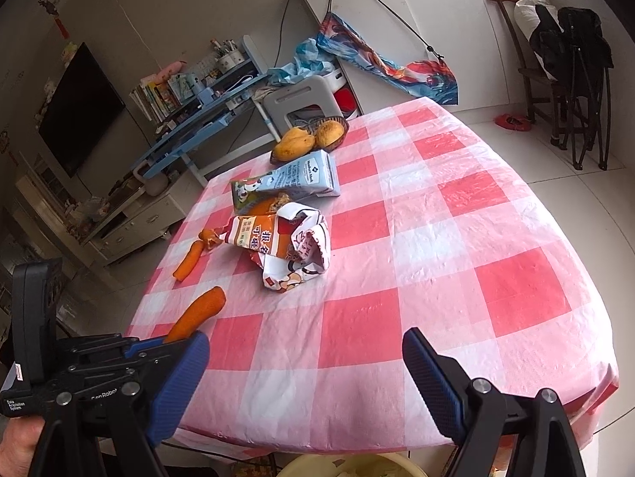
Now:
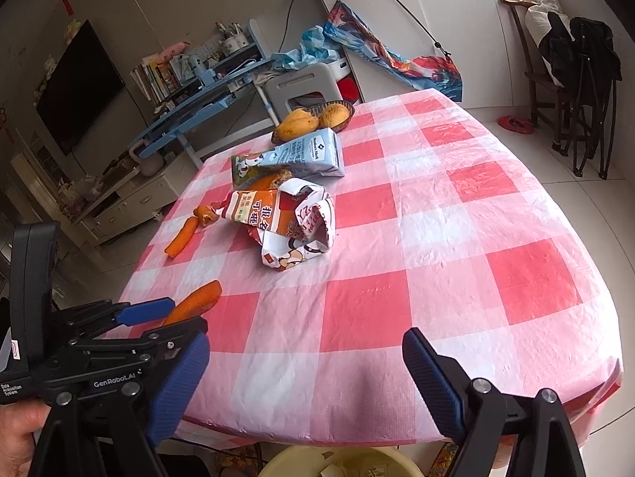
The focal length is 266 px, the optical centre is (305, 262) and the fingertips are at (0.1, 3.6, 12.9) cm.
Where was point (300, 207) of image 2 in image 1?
[296, 233]
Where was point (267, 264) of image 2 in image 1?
[268, 287]
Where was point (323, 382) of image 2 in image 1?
[322, 395]
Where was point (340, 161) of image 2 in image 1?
[335, 181]
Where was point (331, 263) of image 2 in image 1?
[328, 283]
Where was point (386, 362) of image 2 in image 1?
[378, 376]
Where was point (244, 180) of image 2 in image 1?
[245, 204]
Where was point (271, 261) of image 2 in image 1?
[272, 284]
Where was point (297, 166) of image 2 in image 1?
[293, 189]
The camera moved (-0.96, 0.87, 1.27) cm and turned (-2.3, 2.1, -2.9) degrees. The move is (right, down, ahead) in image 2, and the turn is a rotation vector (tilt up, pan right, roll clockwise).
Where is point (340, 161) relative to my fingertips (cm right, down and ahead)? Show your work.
In image 1: (335, 181)
Lens distortion: too large to triangulate
Depth by eye ≈ 26.1 cm
Right of the camera ≈ 3.7 cm
Down from the camera ≈ -10.5 cm
Offset = (right, down, depth) - fingertips = (3.7, -10.5, 26.1) - (0.1, 3.6, 12.9) = (3.6, -14.1, 13.2) cm
Would closing now pinch that exact spot? no
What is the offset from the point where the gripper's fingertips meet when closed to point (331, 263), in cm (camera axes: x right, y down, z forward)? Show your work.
In image 1: (328, 283)
Lens distortion: small
Corrected for the turn = (328, 283) rotated by (2.3, -2.1, 2.9) degrees = (317, 273)
Parallax in x = 317 - 331 = -14 px
Pixels from centre = 317 - 305 = 12 px
Depth = (focal length * move right - pixels from centre * move ahead) / parallax = (266 * (-0.96) - 12 * 1.27) / (-14) = (-255.36 - 15.24) / (-14) = -270.6 / (-14) = 19.3 cm
Right of the camera = (x - centre x) * depth / focal length = (331 - 305) * 19.3 / 266 = 1.9 cm
Down from the camera = (y - centre y) * depth / focal length = (263 - 262) * 19.3 / 266 = 0.1 cm
Offset = (right, down, depth) - fingertips = (1.9, 0.1, 19.3) - (0.1, 3.6, 12.9) = (1.8, -3.5, 6.4) cm
Would closing now pinch that exact spot? no
